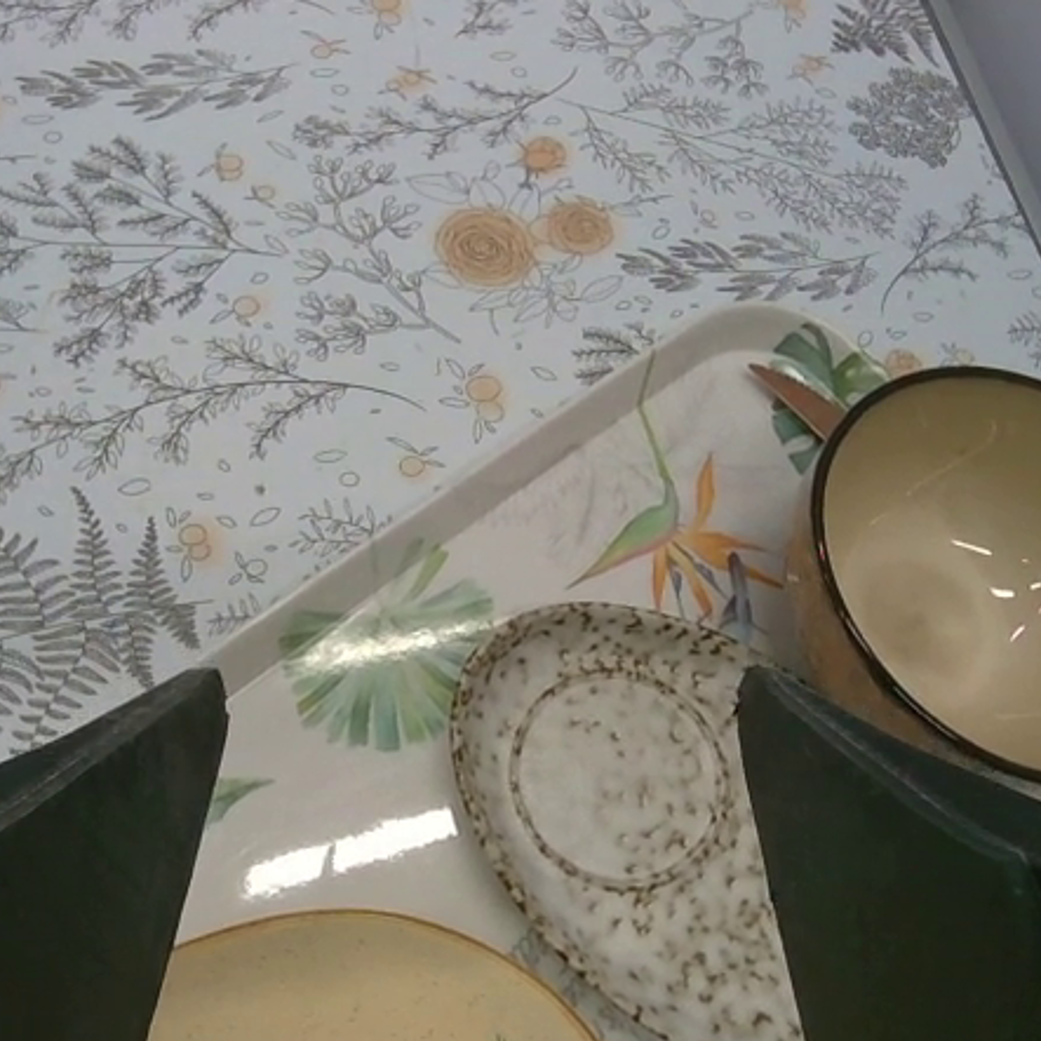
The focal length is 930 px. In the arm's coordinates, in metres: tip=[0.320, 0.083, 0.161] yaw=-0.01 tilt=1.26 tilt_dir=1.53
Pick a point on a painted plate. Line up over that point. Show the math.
Painted plate: at (337, 1016)
Where the gripper would land: (437, 814)
Offset right in the image ≈ -0.026 m
Offset up in the image ≈ -0.054 m
Image right, in the arm's axes = (cos(yaw), sin(yaw)) = (cos(-0.01), sin(-0.01)) = (1.000, -0.010)
Image up, in the arm's axes = (-sin(yaw), cos(yaw)) = (0.010, 1.000)
Move = offset right * image right + offset up * image up = -0.026 * (1.000, -0.010) + (-0.054) * (0.010, 1.000) = (-0.027, -0.054) m
Goal = tip + move = (0.320, 0.083) + (-0.027, -0.054) = (0.293, 0.029) m
Distance to move = sqrt((-0.027)^2 + (-0.054)^2) = 0.060 m
Lined up before moving (within 0.02 m)? 0.060 >= 0.02, so no
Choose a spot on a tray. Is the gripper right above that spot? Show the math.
Tray: at (332, 816)
Where the gripper would land: (437, 814)
Offset right in the image ≈ -0.031 m
Offset up in the image ≈ -0.001 m
Image right, in the arm's axes = (cos(yaw), sin(yaw)) = (cos(-0.01), sin(-0.01)) = (1.000, -0.010)
Image up, in the arm's axes = (-sin(yaw), cos(yaw)) = (0.010, 1.000)
Move = offset right * image right + offset up * image up = -0.031 * (1.000, -0.010) + (-0.001) * (0.010, 1.000) = (-0.031, -0.001) m
Goal = tip + move = (0.320, 0.083) + (-0.031, -0.001) = (0.289, 0.082) m
Distance to move = sqrt((-0.031)^2 + (-0.001)^2) = 0.031 m
Lined up (within 0.02 m)? 0.031 >= 0.02, so no
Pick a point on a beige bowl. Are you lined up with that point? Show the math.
Beige bowl: at (1011, 581)
Where the gripper would land: (437, 814)
Offset right in the image ≈ 0.188 m
Offset up in the image ≈ 0.076 m
Image right, in the arm's axes = (cos(yaw), sin(yaw)) = (cos(-0.01), sin(-0.01)) = (1.000, -0.010)
Image up, in the arm's axes = (-sin(yaw), cos(yaw)) = (0.010, 1.000)
Move = offset right * image right + offset up * image up = 0.188 * (1.000, -0.010) + 0.076 * (0.010, 1.000) = (0.189, 0.074) m
Goal = tip + move = (0.320, 0.083) + (0.189, 0.074) = (0.509, 0.157) m
Distance to move = sqrt(0.189^2 + 0.074^2) = 0.203 m
Lined up (within 0.02 m)? 0.203 >= 0.02, so no
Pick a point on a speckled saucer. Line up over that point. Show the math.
Speckled saucer: at (593, 727)
Where the gripper would land: (437, 814)
Offset right in the image ≈ 0.048 m
Offset up in the image ≈ 0.026 m
Image right, in the arm's axes = (cos(yaw), sin(yaw)) = (cos(-0.01), sin(-0.01)) = (1.000, -0.010)
Image up, in the arm's axes = (-sin(yaw), cos(yaw)) = (0.010, 1.000)
Move = offset right * image right + offset up * image up = 0.048 * (1.000, -0.010) + 0.026 * (0.010, 1.000) = (0.048, 0.026) m
Goal = tip + move = (0.320, 0.083) + (0.048, 0.026) = (0.368, 0.109) m
Distance to move = sqrt(0.048^2 + 0.026^2) = 0.055 m
Lined up before moving (within 0.02 m)? 0.055 >= 0.02, so no
